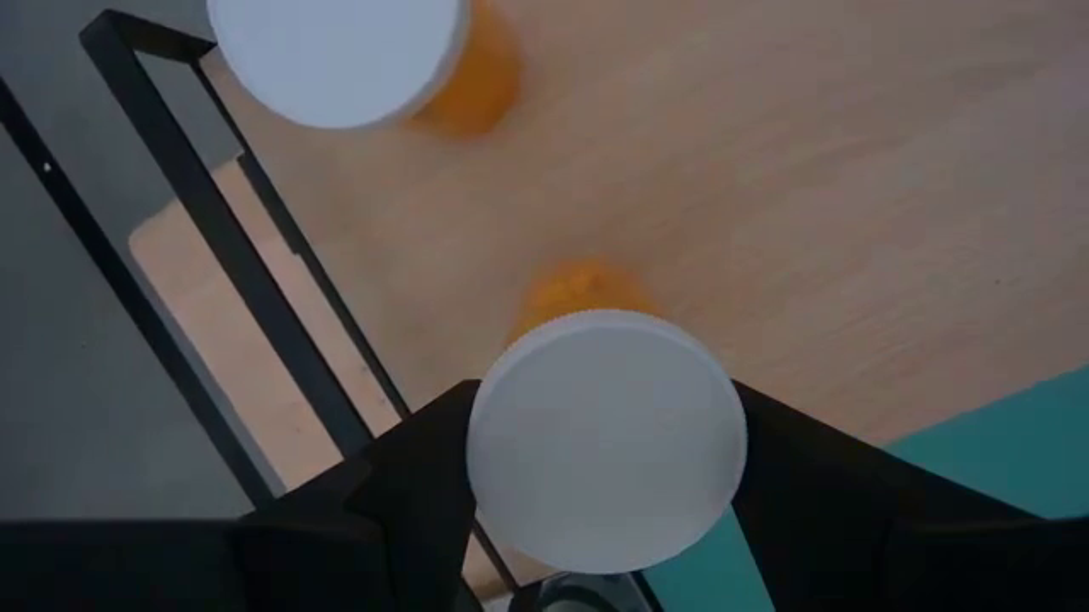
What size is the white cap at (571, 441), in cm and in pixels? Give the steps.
Actual size ≈ 4.3 cm
Opposite edges: (468, 441), (746, 441)
Apparent size = 746 - 468 = 278 px
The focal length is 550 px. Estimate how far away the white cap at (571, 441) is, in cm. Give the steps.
Distance = focal length · actual size / apparent size = 550 · 4.3 / 278 = 8.5 cm
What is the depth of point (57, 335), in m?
1.465
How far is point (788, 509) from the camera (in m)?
0.078
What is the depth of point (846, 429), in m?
0.156
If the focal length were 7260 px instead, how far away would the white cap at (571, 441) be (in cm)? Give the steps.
Distance = focal length · actual size / apparent size = 7260 · 4.3 / 278 = 112.3 cm
